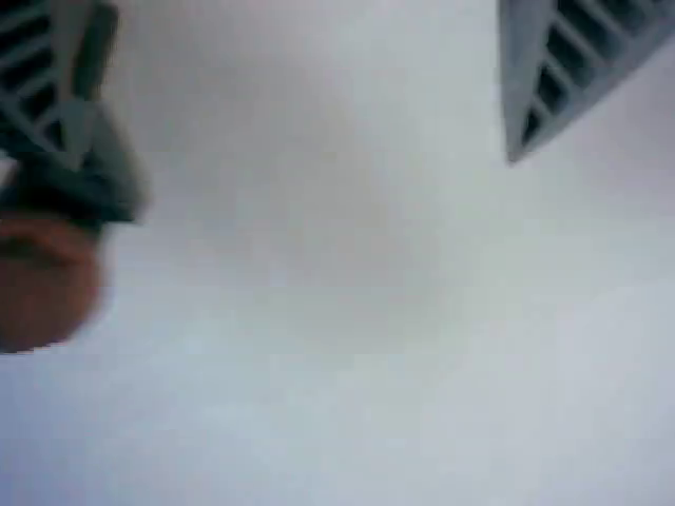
**Question:** Estimate the camera's range to the spot at 352,425.
[1] 0.133 m [2] 0.252 m
**Answer:** [2] 0.252 m

**Question:** How much distance separates the camera from the spot at 657,93?
[1] 0.274 m [2] 0.040 m [3] 0.144 m [4] 0.076 m
**Answer:** [1] 0.274 m

**Question:** I need to know: is the spot at 409,436 over 0.6 m from the camera?
[1] Yes [2] No
**Answer:** [2] No

**Question:** distance camera the spot at 591,453
[1] 0.240 m [2] 0.374 m [3] 0.154 m [4] 0.099 m
**Answer:** [1] 0.240 m

